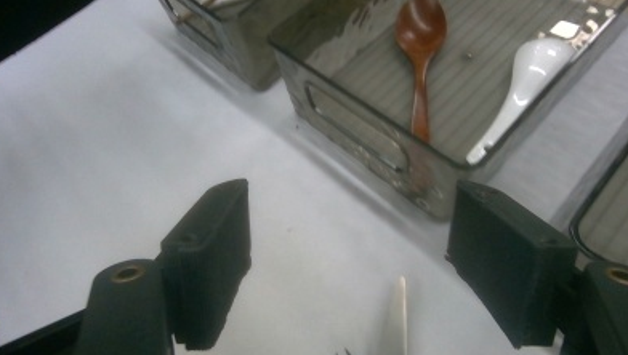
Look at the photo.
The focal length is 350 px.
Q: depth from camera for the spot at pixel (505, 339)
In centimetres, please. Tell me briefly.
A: Close to 18.9 cm.
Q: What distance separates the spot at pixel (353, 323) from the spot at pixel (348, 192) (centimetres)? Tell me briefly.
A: Somewhere around 8.7 cm.
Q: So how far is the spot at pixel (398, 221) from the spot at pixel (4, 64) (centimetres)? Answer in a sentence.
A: I'd say 45.9 cm.
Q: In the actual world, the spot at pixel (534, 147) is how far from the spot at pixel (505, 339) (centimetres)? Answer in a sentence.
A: It comes to 12.9 cm.
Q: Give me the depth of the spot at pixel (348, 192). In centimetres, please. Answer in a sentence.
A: Its depth is about 24.7 cm.
